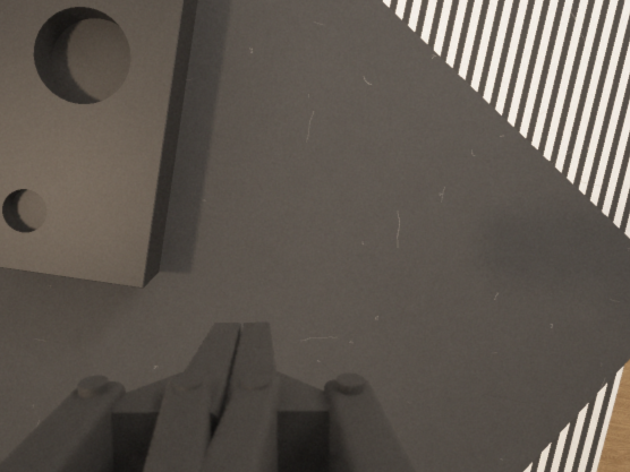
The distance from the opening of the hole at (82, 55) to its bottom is 20 mm.
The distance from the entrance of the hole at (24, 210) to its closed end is 9 mm.
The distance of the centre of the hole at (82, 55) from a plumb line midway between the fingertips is 127 mm.
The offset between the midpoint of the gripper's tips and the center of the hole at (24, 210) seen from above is 114 mm.
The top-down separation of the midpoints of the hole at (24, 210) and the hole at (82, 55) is 80 mm.
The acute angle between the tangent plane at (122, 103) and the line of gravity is 90 deg.
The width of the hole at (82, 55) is 45 mm.
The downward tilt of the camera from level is 80 deg.
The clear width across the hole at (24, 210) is 21 mm.
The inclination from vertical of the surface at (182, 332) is 90 deg.
